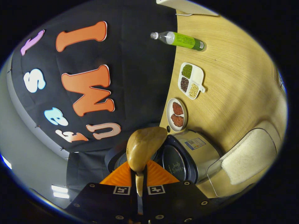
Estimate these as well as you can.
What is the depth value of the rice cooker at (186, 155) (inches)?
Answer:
9.3
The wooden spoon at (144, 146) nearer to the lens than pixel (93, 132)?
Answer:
Yes.
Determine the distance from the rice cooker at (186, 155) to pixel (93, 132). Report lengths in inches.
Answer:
30.5
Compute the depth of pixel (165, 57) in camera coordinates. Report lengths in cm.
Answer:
50.2
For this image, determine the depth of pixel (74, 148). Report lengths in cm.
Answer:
83.0
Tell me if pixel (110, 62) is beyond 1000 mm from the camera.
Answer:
No.
